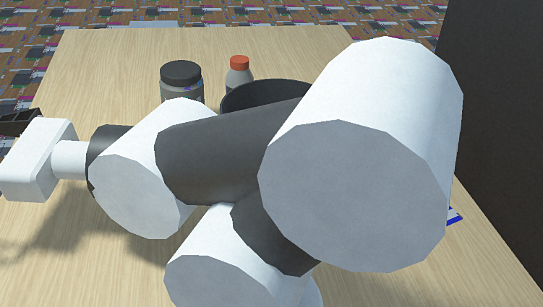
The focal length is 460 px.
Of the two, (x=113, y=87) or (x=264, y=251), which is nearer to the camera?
(x=264, y=251)

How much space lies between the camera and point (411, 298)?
50.4 cm

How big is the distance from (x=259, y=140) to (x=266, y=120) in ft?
0.052

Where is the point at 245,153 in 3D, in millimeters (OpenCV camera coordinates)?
(-19, 0, 331)

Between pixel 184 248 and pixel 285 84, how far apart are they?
0.390m

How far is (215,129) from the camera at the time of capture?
14.77 inches

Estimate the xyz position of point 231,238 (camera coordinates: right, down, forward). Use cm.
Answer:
(-3.0, 6.4, 34.9)

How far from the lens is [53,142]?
50.4cm

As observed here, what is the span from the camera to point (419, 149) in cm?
22.4

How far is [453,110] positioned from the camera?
0.931 feet

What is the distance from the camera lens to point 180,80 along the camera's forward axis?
0.638 meters

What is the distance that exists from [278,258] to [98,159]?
0.217 metres

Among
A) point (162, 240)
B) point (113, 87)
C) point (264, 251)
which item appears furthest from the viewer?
point (113, 87)

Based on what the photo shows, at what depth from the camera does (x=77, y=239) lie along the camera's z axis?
0.552 meters

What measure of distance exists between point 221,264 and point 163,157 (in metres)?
0.134

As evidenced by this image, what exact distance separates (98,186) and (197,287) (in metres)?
0.175

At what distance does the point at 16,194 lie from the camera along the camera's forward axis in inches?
19.06

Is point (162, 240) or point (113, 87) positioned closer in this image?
point (162, 240)

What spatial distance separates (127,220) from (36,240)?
14.2 centimetres

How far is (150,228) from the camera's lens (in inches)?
18.85

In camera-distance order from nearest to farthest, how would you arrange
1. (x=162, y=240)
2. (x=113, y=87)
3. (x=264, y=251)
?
(x=264, y=251)
(x=162, y=240)
(x=113, y=87)

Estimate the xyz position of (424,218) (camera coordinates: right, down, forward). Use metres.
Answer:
(0.080, 0.034, 0.240)
